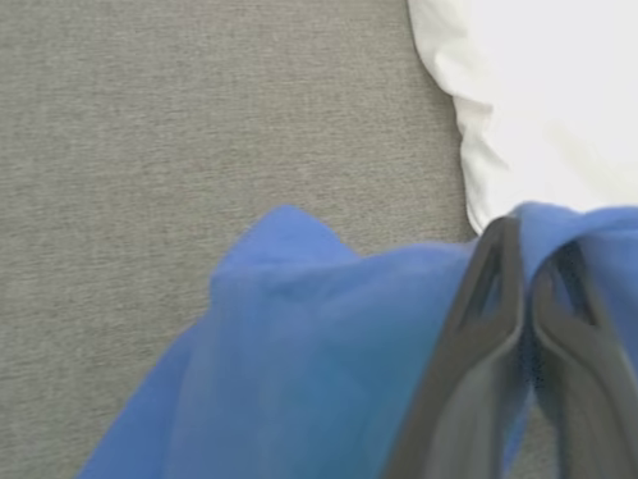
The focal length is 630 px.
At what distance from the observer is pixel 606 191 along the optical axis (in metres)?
0.247

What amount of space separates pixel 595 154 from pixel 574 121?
18 millimetres

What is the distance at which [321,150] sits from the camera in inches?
10.33

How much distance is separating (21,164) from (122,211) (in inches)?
1.59

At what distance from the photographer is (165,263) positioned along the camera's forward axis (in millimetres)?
240

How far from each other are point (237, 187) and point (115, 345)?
0.068m

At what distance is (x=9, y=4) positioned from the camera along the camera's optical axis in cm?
29.4

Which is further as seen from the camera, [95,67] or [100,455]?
[95,67]

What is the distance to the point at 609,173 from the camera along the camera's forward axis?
0.828 ft

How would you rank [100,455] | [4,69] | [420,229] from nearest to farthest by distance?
[100,455]
[420,229]
[4,69]

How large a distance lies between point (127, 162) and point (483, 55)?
14.7cm

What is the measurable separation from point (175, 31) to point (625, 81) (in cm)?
20.4

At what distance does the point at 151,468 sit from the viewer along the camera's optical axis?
19.7 centimetres

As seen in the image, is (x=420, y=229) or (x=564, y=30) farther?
(x=564, y=30)

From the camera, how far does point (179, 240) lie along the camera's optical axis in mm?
244

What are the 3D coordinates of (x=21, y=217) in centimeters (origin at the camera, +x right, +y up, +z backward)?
(-9.8, 0.9, -24.7)

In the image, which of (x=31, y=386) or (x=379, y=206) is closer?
(x=31, y=386)

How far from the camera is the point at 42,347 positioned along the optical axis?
228 millimetres

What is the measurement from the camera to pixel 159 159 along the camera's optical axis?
25.8 centimetres

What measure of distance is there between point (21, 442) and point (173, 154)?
0.106 metres

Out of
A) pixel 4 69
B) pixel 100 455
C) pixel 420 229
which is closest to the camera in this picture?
pixel 100 455

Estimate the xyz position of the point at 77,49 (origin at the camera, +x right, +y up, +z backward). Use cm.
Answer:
(-9.5, 7.8, -28.3)

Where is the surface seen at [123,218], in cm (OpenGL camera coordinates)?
(-6.6, 0.8, -24.7)
